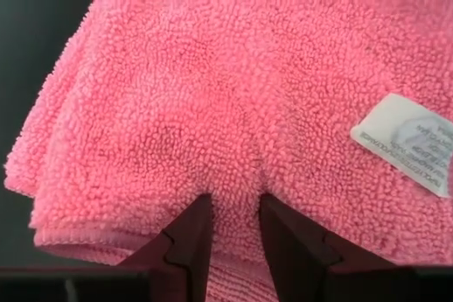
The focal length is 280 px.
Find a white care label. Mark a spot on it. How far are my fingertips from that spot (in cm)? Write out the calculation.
Where the fingertips would meet: pixel (237, 209), depth ~ 11.0 cm
White care label: pixel (409, 141), depth ~ 10.5 cm
Ahead = object depth - fingertip depth = 10.5 - 11.0 = -0.5 cm
Right of the fingertips ~ 6.4 cm
Down from the fingertips ~ -2.6 cm
Straight-line distance = sqrt(ahead**2 + right**2 + down**2) = sqrt((-0.5)**2 + 6.4**2 + (-2.6)**2) = 6.9 cm
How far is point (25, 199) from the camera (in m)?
0.116
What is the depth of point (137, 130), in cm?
10.8
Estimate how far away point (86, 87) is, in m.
0.111
